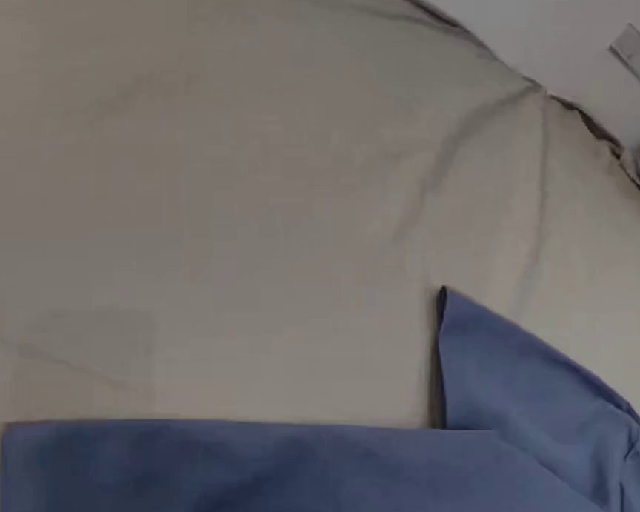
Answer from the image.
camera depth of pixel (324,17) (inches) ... 18.7
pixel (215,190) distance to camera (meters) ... 0.216
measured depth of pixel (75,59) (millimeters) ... 242
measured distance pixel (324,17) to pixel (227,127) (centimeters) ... 31.4
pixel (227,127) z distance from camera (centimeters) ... 25.4
